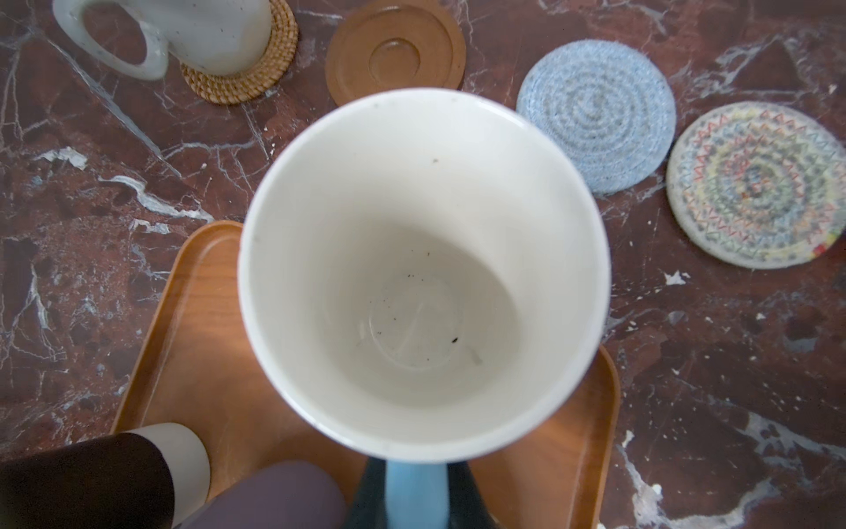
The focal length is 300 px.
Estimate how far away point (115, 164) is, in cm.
25.6
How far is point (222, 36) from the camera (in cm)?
21.1
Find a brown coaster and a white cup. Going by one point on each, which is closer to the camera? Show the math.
Brown coaster: pixel (398, 46), depth ~ 23.5 cm
White cup: pixel (215, 34), depth ~ 20.7 cm
Compare the depths: 20.7 < 23.5
Answer: white cup
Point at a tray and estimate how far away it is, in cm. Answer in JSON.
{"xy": [198, 384], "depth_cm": 21.5}
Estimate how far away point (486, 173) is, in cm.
8.9
